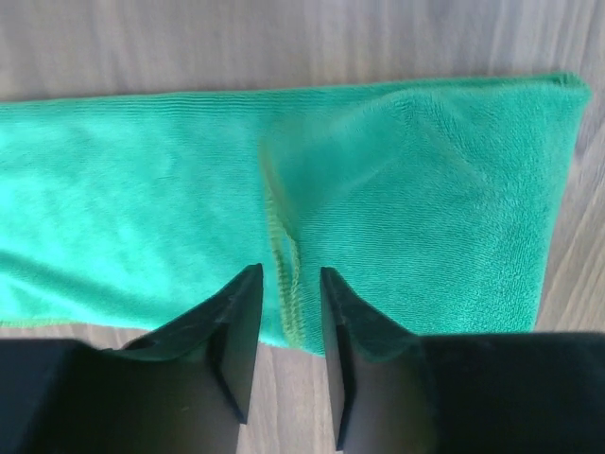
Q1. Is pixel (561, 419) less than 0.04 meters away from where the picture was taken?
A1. Yes

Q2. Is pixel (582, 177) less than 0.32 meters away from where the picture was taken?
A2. Yes

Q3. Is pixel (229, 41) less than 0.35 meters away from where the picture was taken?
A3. Yes

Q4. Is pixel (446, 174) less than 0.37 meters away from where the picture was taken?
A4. Yes

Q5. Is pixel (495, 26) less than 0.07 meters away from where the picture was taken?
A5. No

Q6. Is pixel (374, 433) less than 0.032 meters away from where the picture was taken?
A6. No

